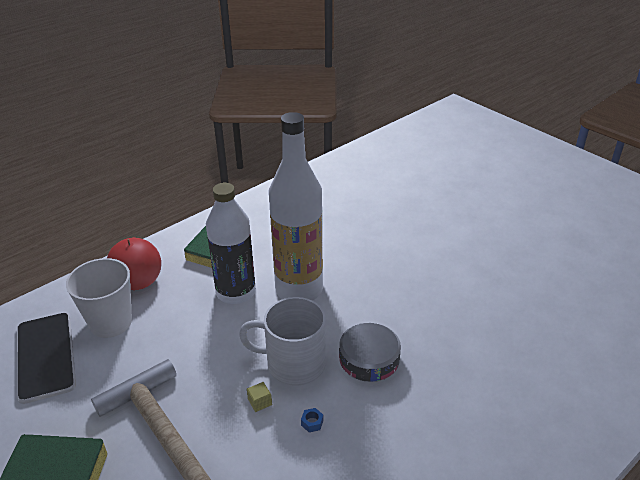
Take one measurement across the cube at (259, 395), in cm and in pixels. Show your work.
Physical span ~ 3.1 cm
Edge pixels: (254, 386), (265, 407)
Span in the image = sqrt((265 - 254)**2 + (407 - 386)**2) = 24 px
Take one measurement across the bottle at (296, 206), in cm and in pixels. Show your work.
Physical span ~ 7.2 cm
Edge pixels: (270, 207), (321, 206)
Span in the image = sqrt((321 - 270)**2 + (207 - 206)**2) = 51 px
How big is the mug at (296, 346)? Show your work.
Physical span ~ 11.6 cm
Edge pixels: (269, 307), (317, 377)
Span in the image = sqrt((317 - 269)**2 + (377 - 307)**2) = 85 px
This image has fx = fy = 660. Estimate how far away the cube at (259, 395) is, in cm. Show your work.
Depth = focal length * physical span / span in the image = 660 * 3.1 / 24 = 85.2 cm
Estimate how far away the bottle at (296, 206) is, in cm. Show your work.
Depth = focal length * physical span / span in the image = 660 * 7.2 / 51 = 93.2 cm
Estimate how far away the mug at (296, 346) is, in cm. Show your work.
Depth = focal length * physical span / span in the image = 660 * 11.6 / 85 = 90.1 cm
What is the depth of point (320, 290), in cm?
103.7
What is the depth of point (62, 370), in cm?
91.4
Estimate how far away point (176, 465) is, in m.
0.788
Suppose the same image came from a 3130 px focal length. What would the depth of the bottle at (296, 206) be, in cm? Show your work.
Depth = focal length * physical span / span in the image = 3130 * 7.2 / 51 = 441.9 cm
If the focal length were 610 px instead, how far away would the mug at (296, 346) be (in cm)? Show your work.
Depth = focal length * physical span / span in the image = 610 * 11.6 / 85 = 83.2 cm
